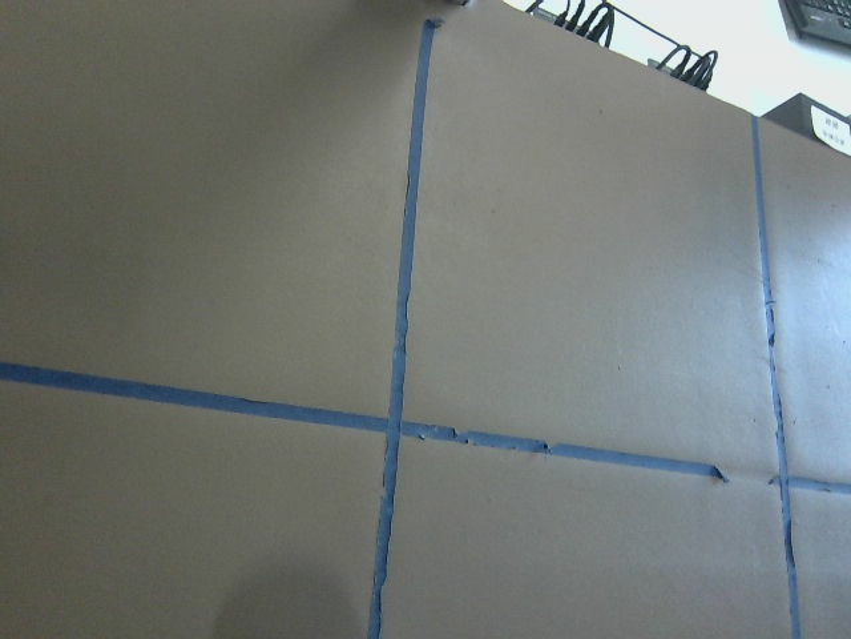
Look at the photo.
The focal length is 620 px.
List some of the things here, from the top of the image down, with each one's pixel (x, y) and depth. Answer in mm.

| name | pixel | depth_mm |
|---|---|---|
| black cable | [700, 76] | 747 |
| gray box | [794, 115] | 809 |

